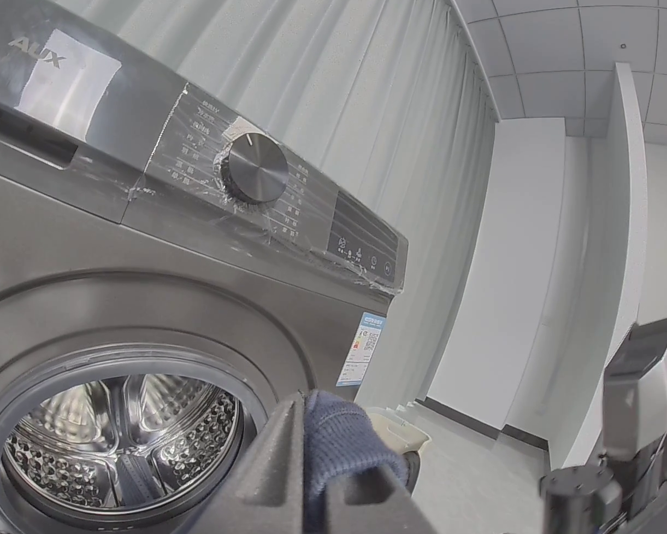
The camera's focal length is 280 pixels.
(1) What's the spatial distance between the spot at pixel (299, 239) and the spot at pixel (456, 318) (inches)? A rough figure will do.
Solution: 96in.
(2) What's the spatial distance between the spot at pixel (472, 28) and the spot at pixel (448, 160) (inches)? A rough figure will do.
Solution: 51in.
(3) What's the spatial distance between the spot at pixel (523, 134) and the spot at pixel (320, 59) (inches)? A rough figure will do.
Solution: 102in.
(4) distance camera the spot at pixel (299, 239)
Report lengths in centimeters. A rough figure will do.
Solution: 27cm.
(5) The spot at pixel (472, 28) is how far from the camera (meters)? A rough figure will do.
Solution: 1.76m.
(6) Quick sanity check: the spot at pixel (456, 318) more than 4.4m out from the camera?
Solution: No.
